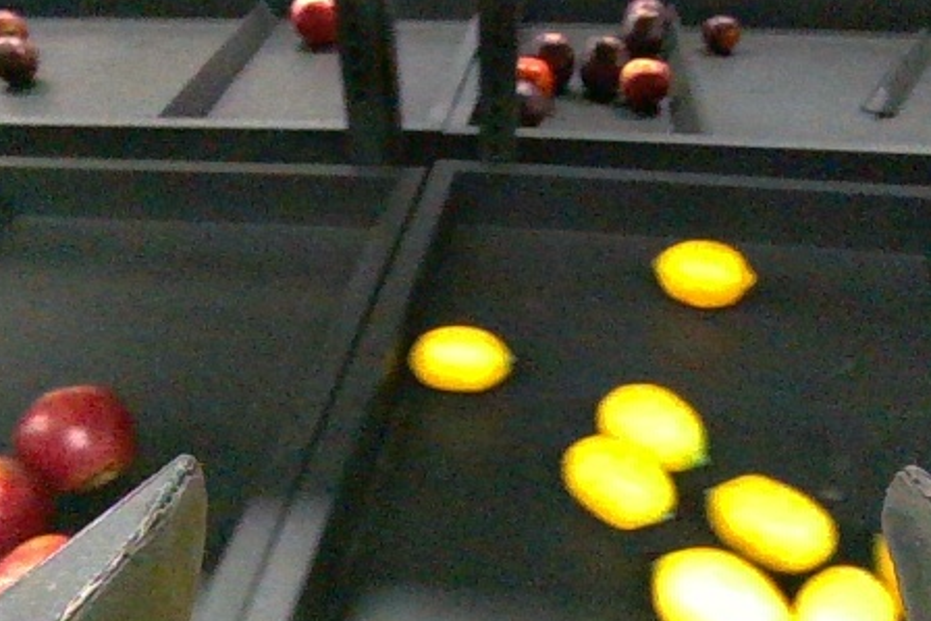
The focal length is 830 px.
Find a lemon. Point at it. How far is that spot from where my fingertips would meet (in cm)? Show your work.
Where the fingertips would meet: pixel (541, 492), depth ≈ 10.0 cm
Lemon: pixel (460, 356), depth ≈ 71.0 cm
Forward = object depth - fingertip depth = 71.0 - 10.0 = 61.0 cm
Right of the fingertips ≈ -2.1 cm
Down from the fingertips ≈ 1.9 cm
Distance = √(forward² + right² + down²) = √(61.0² + (-2.1)² + 1.9²) = 61.1 cm
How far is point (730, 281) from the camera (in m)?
0.798
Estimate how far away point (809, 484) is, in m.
0.618
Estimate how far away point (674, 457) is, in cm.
62.0
